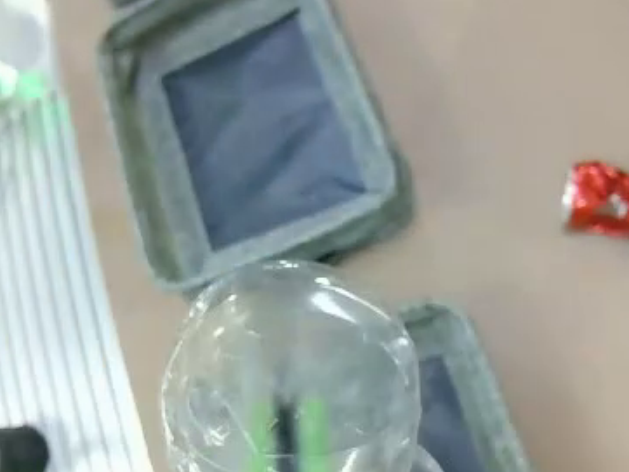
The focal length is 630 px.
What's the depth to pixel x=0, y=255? Roughly 30.3in
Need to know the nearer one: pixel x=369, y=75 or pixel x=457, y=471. Pixel x=457, y=471
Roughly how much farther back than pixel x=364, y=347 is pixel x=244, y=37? Roughly 20.2in
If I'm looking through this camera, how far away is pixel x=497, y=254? Roughly 20.8in
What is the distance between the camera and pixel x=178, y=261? Roughly 21.7in
